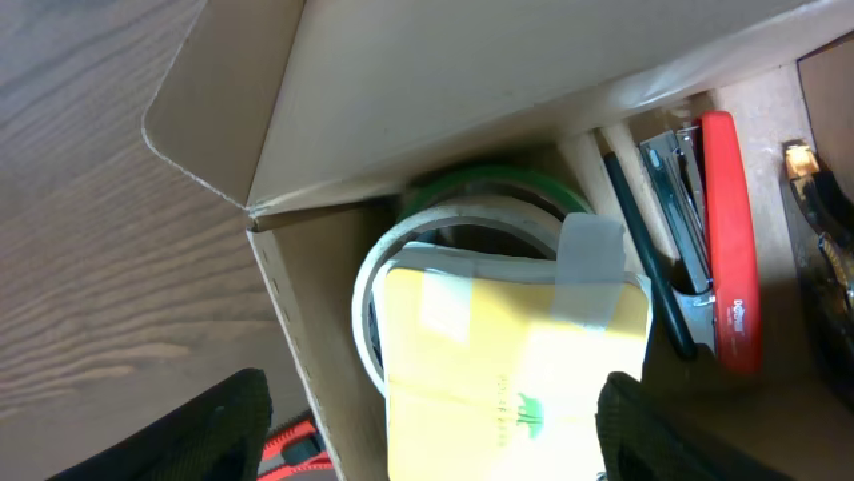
**I wonder which is closer to the gripper fingertips, the yellow notepad or the red utility knife @ x=727, y=226. Reply in plain English.**
The yellow notepad sits closer.

